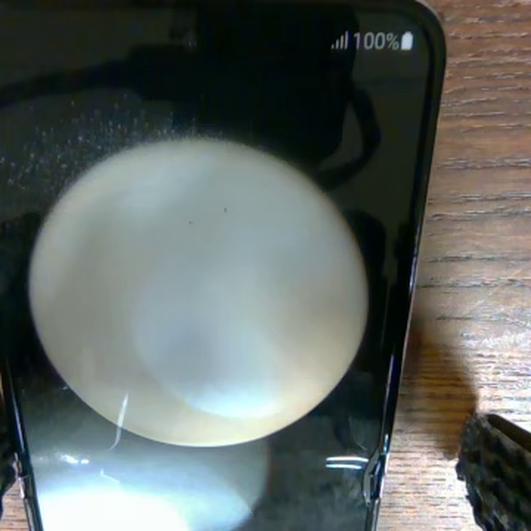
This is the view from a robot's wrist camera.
* **gripper line to the phone at column 295, row 78, vertical (wrist cam):** up 7 cm
